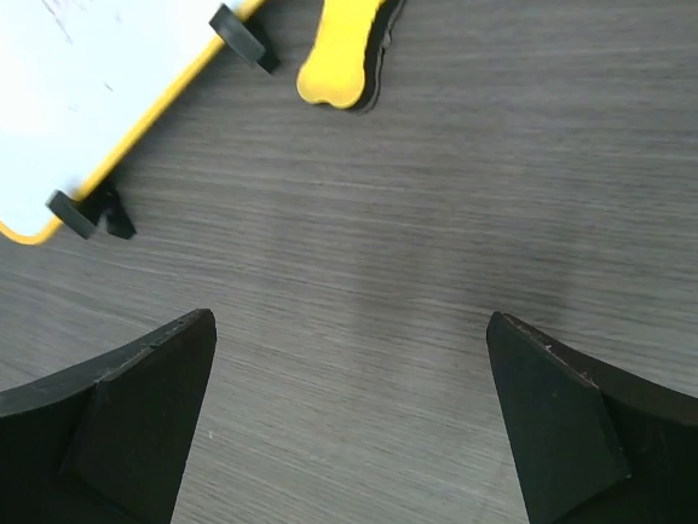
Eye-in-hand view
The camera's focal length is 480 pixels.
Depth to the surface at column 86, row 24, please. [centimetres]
25.6 cm.
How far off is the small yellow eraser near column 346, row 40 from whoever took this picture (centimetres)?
23.1 cm.
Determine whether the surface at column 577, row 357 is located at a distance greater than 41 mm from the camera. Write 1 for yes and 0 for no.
1
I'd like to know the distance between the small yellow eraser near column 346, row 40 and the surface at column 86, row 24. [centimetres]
14.3 cm.
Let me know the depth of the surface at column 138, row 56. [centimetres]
26.0 cm.
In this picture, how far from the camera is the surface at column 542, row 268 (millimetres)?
206 mm.
